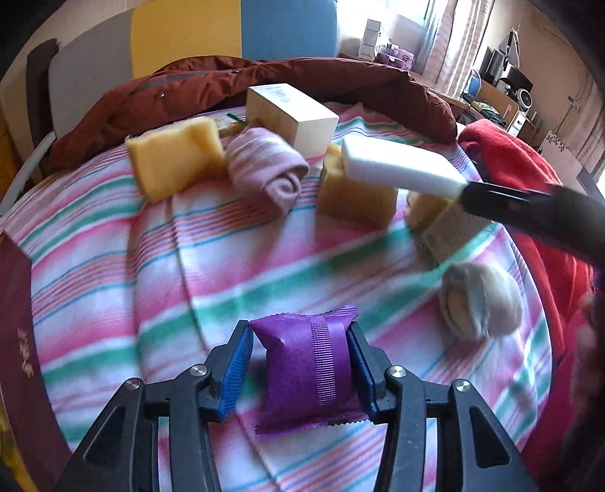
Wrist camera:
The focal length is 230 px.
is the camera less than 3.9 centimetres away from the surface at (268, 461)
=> nope
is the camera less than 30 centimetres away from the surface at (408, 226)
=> yep
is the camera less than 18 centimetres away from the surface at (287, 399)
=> yep
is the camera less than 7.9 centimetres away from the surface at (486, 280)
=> nope
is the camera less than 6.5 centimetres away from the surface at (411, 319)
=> nope
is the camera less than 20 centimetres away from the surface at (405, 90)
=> nope
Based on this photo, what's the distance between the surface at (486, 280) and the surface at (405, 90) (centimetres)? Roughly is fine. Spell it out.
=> thirty-three centimetres
